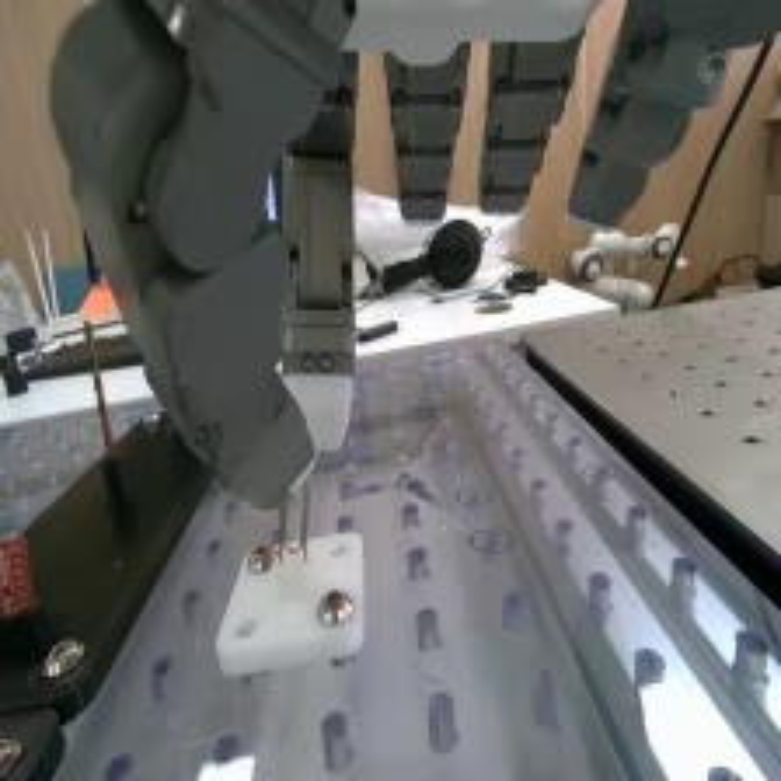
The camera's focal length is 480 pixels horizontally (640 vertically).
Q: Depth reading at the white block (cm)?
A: The white block has a depth from the camera of 12.4 cm.
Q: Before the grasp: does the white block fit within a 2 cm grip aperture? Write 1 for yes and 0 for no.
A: 0
